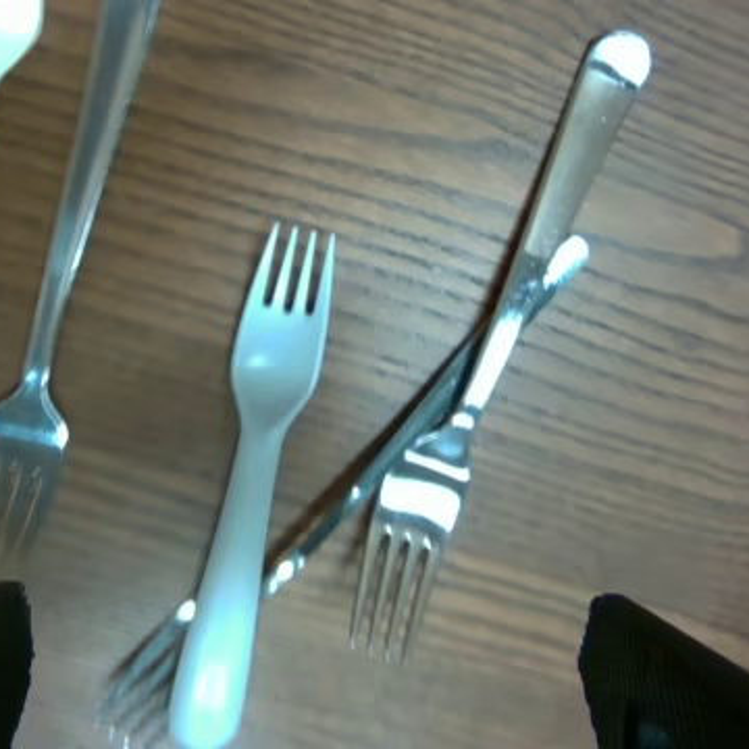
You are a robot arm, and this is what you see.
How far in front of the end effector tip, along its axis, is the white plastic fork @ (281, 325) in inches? 4.4
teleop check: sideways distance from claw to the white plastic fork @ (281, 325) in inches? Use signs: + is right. -0.3
